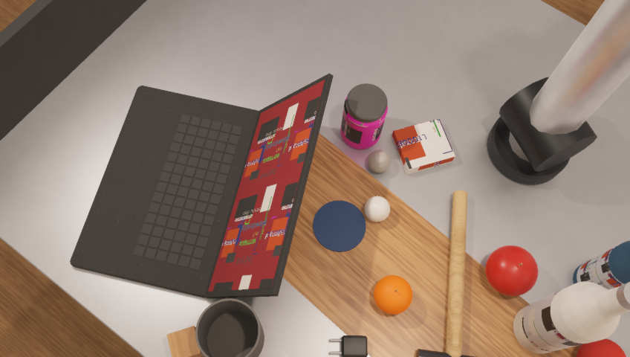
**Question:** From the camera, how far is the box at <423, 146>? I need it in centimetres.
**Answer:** About 103.3 centimetres

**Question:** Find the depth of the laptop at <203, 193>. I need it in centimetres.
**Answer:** About 100.2 centimetres

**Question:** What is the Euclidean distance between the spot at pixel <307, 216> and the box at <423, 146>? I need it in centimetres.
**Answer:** About 23.7 centimetres

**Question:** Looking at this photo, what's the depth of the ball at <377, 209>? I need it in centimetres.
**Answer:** About 96.8 centimetres

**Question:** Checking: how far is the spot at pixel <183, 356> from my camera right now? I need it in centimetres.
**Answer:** About 87.7 centimetres

